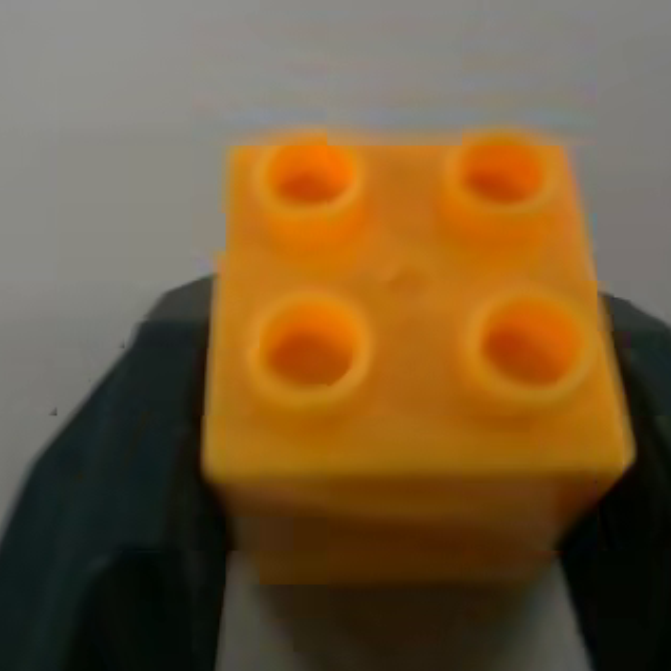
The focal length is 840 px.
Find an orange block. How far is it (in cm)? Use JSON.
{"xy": [408, 353], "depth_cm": 6.8}
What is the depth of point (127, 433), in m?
0.063
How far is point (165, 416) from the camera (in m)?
0.065
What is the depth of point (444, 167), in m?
0.078
